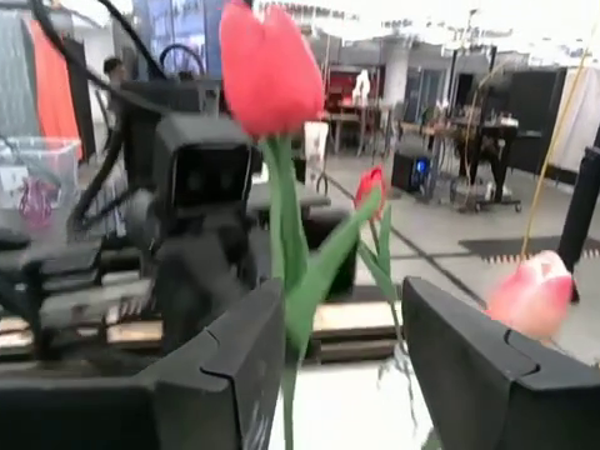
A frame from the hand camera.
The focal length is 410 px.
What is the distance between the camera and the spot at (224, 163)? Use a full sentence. From the viewpoint of this photo, the spot at (224, 163) is 0.23 m away.
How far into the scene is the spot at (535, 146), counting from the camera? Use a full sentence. Relative to the camera, the spot at (535, 146) sits at a depth of 5.00 m.
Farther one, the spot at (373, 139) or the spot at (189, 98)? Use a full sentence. Comparing the spot at (189, 98) and the spot at (373, 139), the more distant object is the spot at (373, 139).
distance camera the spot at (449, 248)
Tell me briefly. The spot at (449, 248) sits 3.42 m from the camera.
